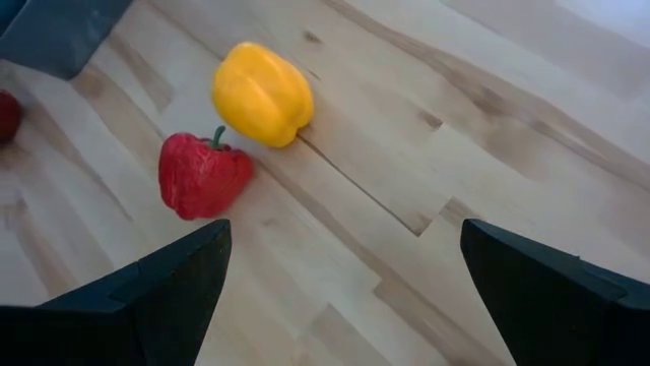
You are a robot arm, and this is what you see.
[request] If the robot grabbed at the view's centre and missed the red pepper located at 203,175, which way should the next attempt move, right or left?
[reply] Left
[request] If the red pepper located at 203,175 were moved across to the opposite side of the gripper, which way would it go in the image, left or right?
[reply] Right
